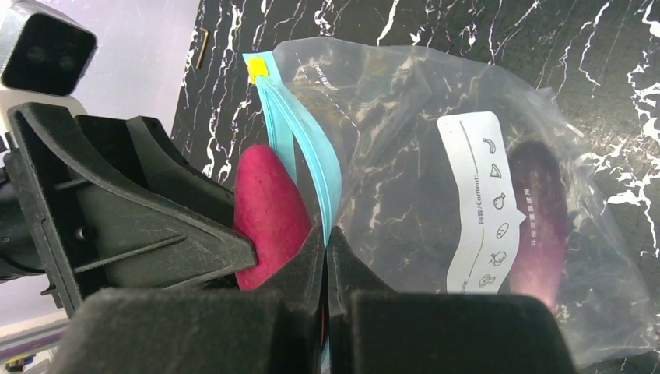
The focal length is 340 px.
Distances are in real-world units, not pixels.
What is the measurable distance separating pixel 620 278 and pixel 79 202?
0.370m

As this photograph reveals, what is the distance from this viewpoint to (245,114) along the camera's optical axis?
48.9 centimetres

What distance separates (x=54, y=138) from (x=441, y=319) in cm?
17.7

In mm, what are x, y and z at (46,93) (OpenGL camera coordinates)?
(-159, 54, -186)

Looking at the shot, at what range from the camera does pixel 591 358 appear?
0.890 feet

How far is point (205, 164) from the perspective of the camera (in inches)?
21.39

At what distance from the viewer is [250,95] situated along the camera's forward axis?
0.484 meters

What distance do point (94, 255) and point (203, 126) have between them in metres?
0.415

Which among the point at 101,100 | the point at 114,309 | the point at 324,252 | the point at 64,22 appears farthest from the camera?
the point at 101,100

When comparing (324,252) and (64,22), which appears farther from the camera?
(64,22)

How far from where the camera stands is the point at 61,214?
5.92 inches

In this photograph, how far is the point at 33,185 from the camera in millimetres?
147

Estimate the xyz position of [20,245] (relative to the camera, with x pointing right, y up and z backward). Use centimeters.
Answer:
(-16.2, -2.9, -17.5)

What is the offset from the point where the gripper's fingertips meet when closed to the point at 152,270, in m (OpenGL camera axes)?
(-0.085, -0.020, -0.014)

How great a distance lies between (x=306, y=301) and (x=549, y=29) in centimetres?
33.0

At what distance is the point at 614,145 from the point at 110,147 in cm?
36.1

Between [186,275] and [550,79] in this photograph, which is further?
[550,79]

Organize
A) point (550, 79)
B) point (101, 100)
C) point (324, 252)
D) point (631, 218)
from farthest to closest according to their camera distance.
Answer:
point (101, 100)
point (550, 79)
point (631, 218)
point (324, 252)

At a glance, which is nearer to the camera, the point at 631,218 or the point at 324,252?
the point at 324,252

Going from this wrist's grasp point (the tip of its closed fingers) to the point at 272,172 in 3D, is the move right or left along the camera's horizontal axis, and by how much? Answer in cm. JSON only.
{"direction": "left", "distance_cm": 2.8}

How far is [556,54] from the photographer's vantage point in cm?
28.4

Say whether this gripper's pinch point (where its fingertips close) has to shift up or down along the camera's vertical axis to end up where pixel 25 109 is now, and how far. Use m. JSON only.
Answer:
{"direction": "up", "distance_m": 0.054}

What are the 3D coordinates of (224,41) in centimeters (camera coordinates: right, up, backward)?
(-16.1, 22.6, -51.0)

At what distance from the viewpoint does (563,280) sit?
0.283 meters

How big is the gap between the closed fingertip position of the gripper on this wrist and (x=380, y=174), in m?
0.202

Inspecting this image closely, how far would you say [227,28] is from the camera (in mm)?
506
